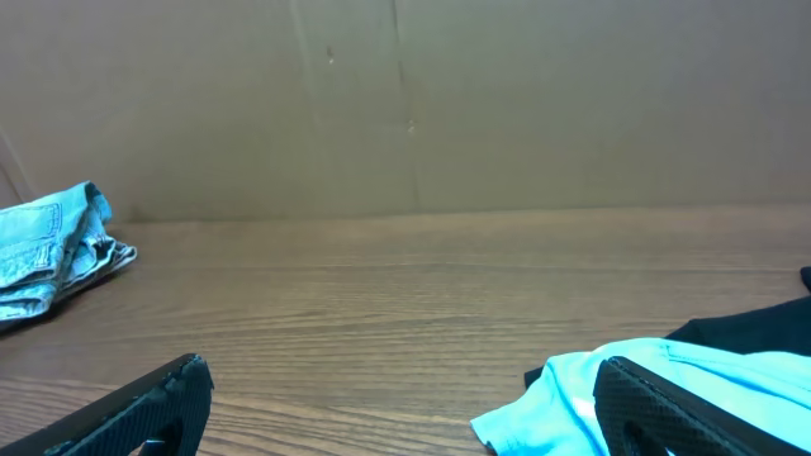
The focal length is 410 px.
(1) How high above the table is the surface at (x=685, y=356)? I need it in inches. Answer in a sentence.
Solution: The surface at (x=685, y=356) is 0.9 in above the table.
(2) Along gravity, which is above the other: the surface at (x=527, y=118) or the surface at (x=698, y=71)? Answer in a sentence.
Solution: The one that's higher is the surface at (x=698, y=71).
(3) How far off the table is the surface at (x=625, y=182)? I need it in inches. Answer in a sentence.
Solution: Measured up from the table, the surface at (x=625, y=182) is at 1.4 in.
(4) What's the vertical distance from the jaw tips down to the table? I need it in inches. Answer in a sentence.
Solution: The tool tip's height over the table is 7.5 in.
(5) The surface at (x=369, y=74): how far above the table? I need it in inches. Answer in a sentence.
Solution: Relative to the table, the height of the surface at (x=369, y=74) is 8.5 in.
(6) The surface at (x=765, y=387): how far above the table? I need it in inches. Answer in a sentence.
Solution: Relative to the table, the height of the surface at (x=765, y=387) is 0.6 in.
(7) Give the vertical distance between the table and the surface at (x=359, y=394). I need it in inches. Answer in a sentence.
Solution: The surface at (x=359, y=394) is 0.0 in above the table.
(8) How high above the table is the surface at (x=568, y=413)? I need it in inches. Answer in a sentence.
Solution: Relative to the table, the height of the surface at (x=568, y=413) is 0.7 in.
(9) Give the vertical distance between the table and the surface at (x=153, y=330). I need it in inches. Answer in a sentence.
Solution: Relative to the table, the height of the surface at (x=153, y=330) is 0.0 in.
